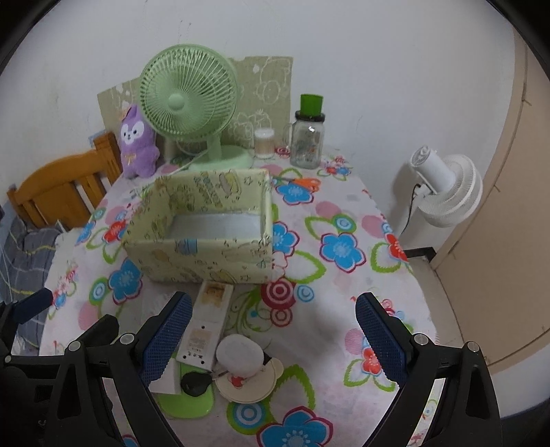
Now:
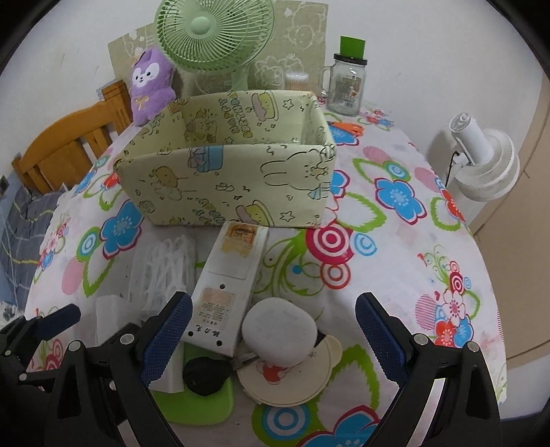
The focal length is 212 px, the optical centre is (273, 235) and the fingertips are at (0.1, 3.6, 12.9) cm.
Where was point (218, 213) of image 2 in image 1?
[198, 275]
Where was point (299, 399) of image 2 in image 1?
[255, 398]
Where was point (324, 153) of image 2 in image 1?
[262, 243]
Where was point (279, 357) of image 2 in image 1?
[239, 371]
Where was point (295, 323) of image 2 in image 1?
[248, 350]
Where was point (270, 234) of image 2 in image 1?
[235, 289]
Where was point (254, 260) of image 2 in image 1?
[223, 309]
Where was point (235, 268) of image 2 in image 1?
[211, 314]
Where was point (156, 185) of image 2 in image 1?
[153, 259]
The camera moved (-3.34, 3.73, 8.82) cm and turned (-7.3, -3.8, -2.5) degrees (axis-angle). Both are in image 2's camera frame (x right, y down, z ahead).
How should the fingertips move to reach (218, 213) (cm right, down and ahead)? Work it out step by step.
Match in image 1: (198, 275)
Lens distortion: too large to triangulate
Depth by eye ≈ 19.7 cm
Right of the camera ≈ -5.2 cm
Down from the camera ≈ -2.2 cm
Offset = (right, down, depth) - fingertips = (-5.2, -2.2, 19.7) - (0.1, 3.6, 12.9) = (-5.3, -5.8, 6.8) cm
Would closing now pinch that exact spot? no
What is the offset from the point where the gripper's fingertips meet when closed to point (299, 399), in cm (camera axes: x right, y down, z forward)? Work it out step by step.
Match in image 1: (255, 398)
Lens distortion: too large to triangulate
Depth by eye ≈ 12.0 cm
Right of the camera ≈ 1.9 cm
Down from the camera ≈ 11.9 cm
Offset = (right, down, depth) - fingertips = (1.9, 11.9, 12.0) - (0.1, 3.6, 12.9) = (1.8, 8.3, -0.9) cm
Would closing now pinch that exact spot? no
